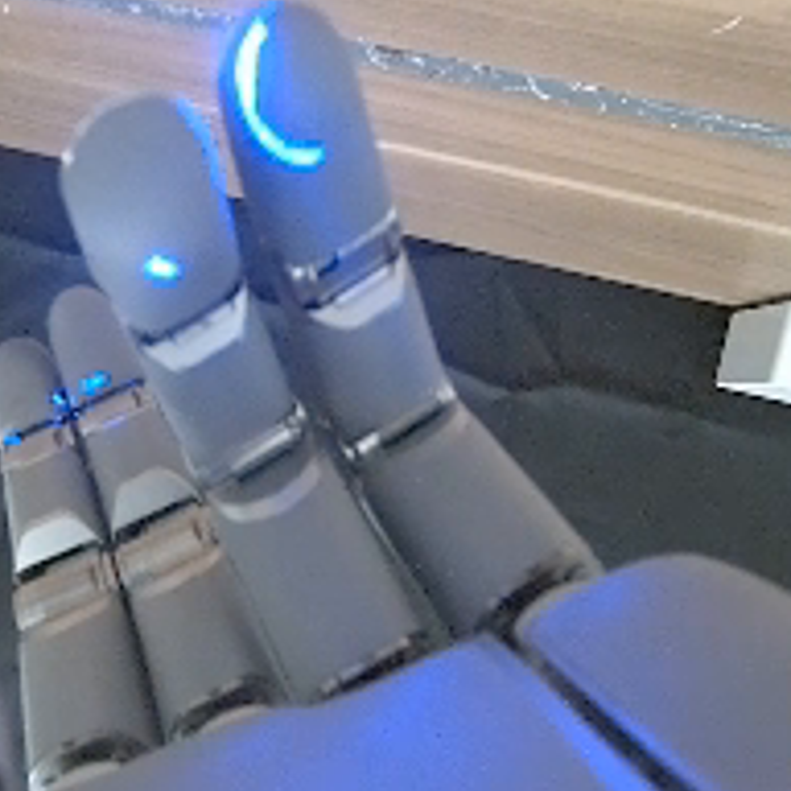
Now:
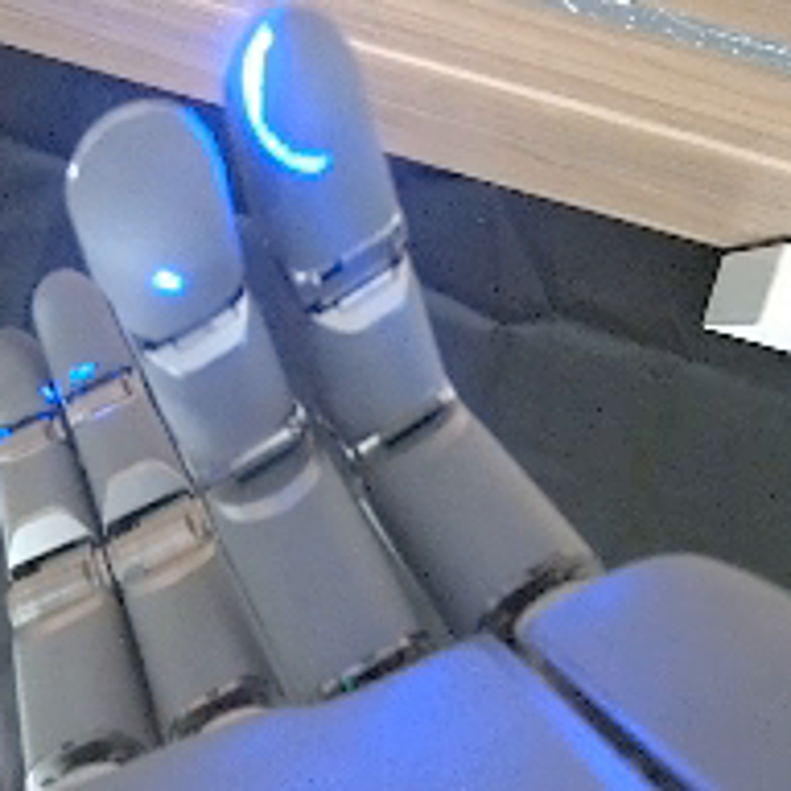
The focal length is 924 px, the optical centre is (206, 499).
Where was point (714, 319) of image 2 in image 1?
[727, 377]
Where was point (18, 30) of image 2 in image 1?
[22, 135]
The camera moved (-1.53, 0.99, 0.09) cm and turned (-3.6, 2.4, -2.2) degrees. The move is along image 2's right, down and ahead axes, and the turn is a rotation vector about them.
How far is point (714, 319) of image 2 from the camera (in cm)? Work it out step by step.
Same point in image 1: (727, 377)
Lens distortion: small, but non-square pixels can throw off triangulation
Estimated depth ≈ 55.2 cm
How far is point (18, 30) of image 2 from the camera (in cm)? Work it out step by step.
Same point in image 1: (22, 135)
Lens distortion: small, but non-square pixels can throw off triangulation
Estimated depth ≈ 52.4 cm
